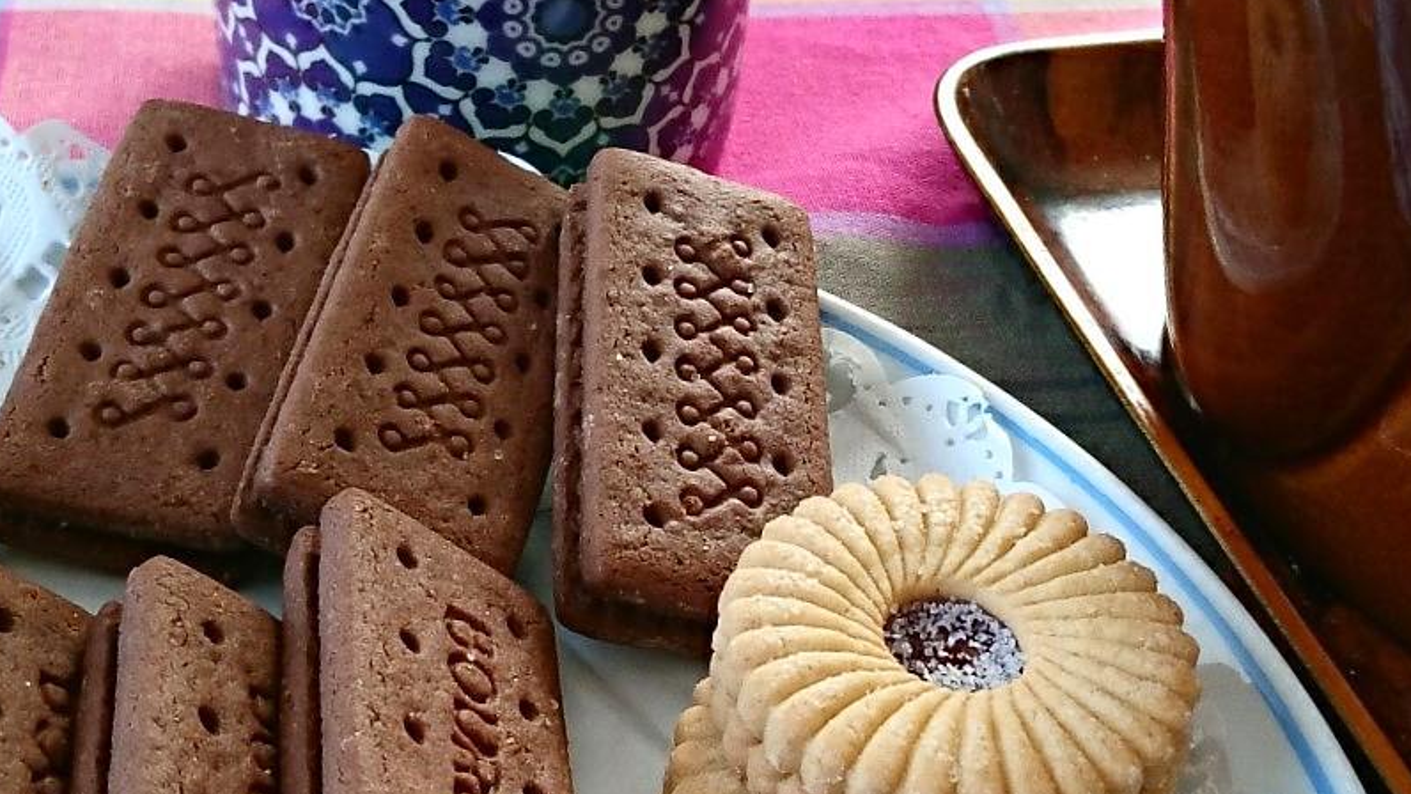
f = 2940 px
Operator: How far does the camera sit from the round cookie at (963, 670)? (in cm)
Robot: ~28.3 centimeters
